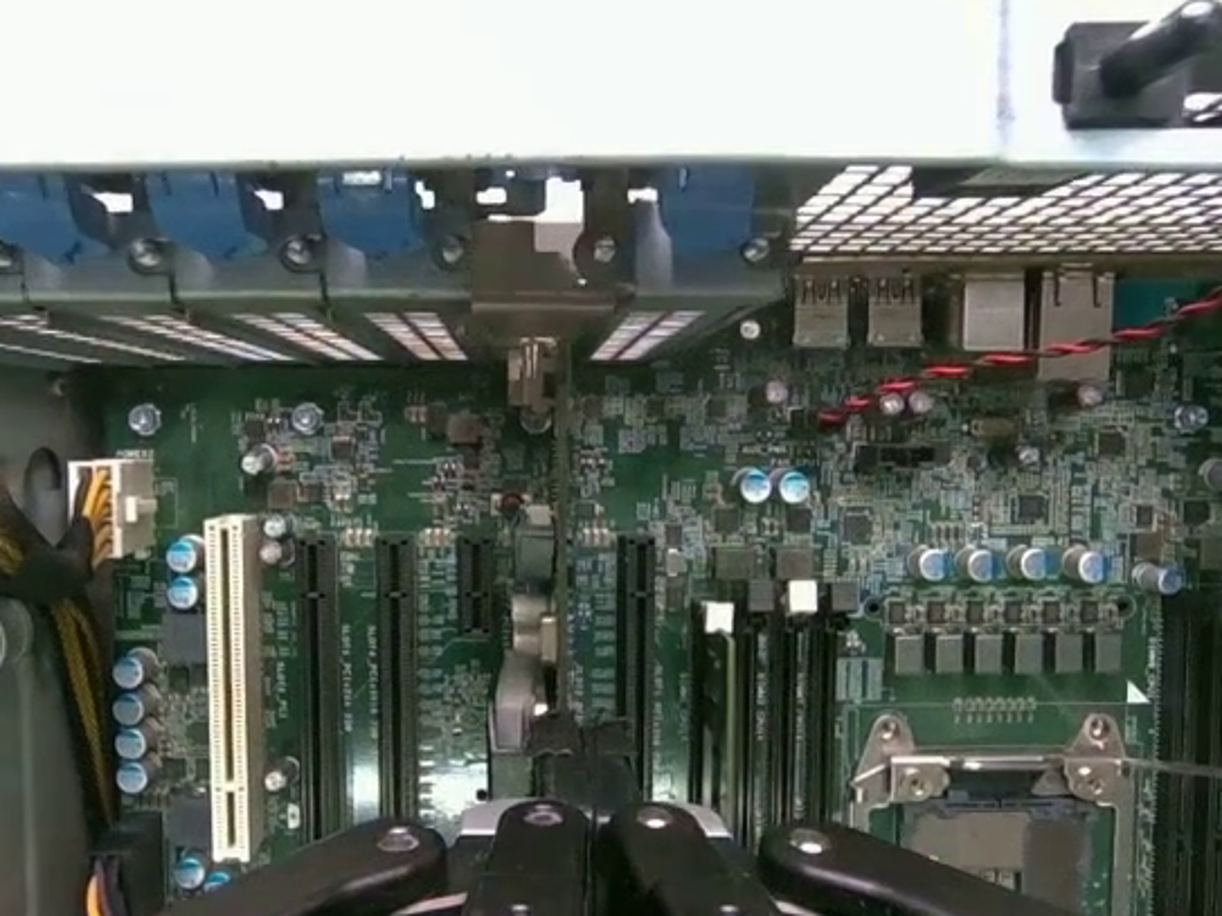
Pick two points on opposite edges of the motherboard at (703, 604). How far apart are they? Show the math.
Physical size ≈ 27.5 cm
Opposite edges: (116, 581), (1162, 622)
Size in the image = sqrt((1162 - 116)^2 + (622 - 581)^2) = 1047 px
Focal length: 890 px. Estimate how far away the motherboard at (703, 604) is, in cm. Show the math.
Depth = focal length * physical size / size in the image = 890 * 27.5 / 1047 = 23.4 cm
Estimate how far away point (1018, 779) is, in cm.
23.0
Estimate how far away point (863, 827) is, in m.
0.231
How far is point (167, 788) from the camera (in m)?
0.231
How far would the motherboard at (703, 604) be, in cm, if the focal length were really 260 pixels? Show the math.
Depth = focal length * physical size / size in the image = 260 * 27.5 / 1047 = 6.8 cm
